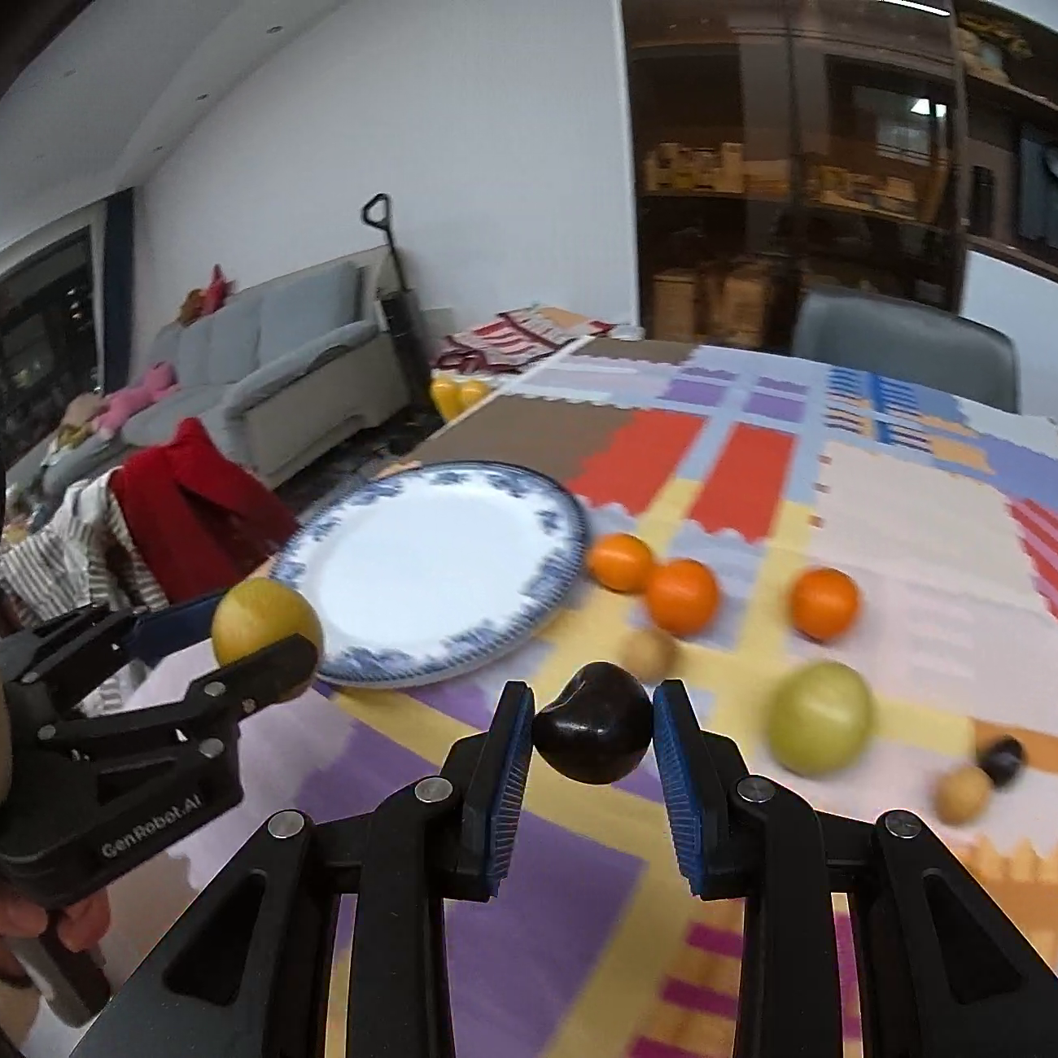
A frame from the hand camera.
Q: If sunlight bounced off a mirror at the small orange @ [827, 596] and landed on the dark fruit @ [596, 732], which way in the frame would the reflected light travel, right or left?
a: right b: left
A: b: left
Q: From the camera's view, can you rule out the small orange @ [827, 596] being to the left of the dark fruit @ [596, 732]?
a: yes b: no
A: a: yes
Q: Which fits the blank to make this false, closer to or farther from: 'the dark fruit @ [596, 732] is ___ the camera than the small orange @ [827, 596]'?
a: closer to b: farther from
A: b: farther from
